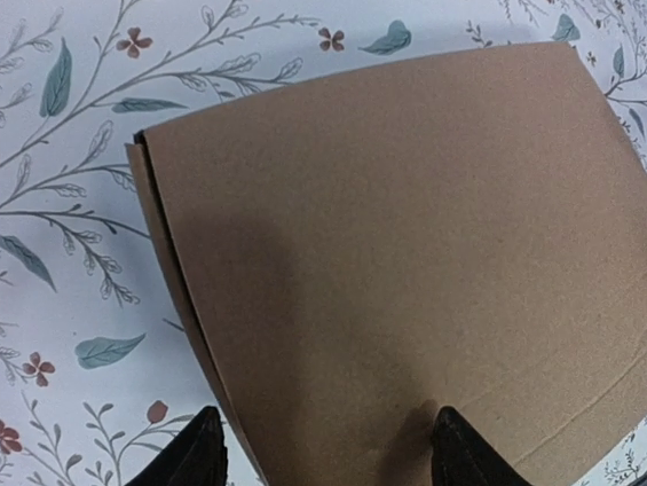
(1) What's the range from the camera to the spot at (x=172, y=107)?
Solution: 13.8cm.
(2) Need the farther of the spot at (x=132, y=420) and the spot at (x=332, y=433) from the camera.
Solution: The spot at (x=132, y=420).
(3) What's the distance to the spot at (x=126, y=197) from the camera position?
Solution: 13.5cm.
(4) Say the depth of the spot at (x=277, y=210).
Solution: 10.3cm.
(5) How far off is the spot at (x=276, y=312) from whoever took this picture?
Solution: 9.8cm.
(6) What distance separates the spot at (x=332, y=433) from the spot at (x=277, y=210)?
Solution: 6.0cm.
